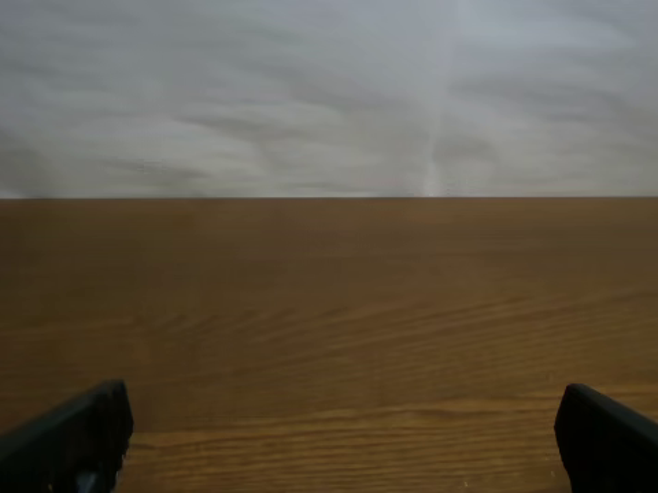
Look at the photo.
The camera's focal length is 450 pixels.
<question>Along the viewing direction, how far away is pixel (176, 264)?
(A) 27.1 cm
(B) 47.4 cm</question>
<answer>B</answer>
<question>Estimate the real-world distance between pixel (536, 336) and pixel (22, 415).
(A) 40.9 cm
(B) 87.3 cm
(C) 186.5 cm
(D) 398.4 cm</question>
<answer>A</answer>
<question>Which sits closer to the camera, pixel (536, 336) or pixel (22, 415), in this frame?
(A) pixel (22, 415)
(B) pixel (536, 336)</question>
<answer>A</answer>
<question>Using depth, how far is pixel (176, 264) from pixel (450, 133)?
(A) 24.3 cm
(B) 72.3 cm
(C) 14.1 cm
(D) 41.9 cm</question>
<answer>D</answer>
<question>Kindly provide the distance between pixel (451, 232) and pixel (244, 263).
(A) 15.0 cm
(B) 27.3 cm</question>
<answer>B</answer>
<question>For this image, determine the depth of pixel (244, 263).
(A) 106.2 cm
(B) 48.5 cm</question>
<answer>B</answer>
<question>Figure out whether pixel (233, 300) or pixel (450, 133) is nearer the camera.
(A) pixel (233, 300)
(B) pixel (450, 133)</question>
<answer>A</answer>
